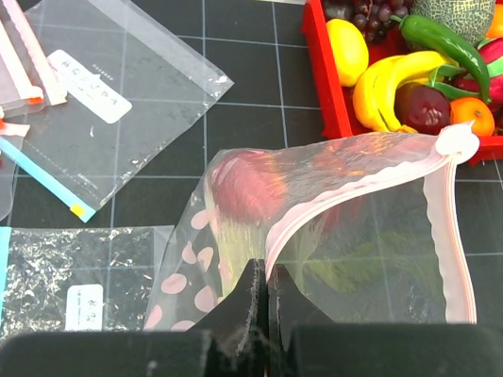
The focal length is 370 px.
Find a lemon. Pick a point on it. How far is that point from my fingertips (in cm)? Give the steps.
Where the fingertips would meet: pixel (267, 273), depth ≈ 14.9 cm
Lemon: pixel (348, 46), depth ≈ 47.0 cm
Ahead = object depth - fingertip depth = 47.0 - 14.9 = 32.1 cm
Right of the fingertips ≈ 9.7 cm
Down from the fingertips ≈ -25.0 cm
Straight-line distance = sqrt(ahead^2 + right^2 + down^2) = sqrt(32.1^2 + 9.7^2 + (-25.0)^2) = 41.8 cm
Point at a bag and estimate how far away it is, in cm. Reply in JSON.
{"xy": [355, 211], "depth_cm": 20.5}
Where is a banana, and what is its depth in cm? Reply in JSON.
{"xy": [416, 65], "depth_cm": 46.8}
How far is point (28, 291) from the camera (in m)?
0.368
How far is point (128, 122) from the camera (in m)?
0.448
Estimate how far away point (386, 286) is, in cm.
20.6
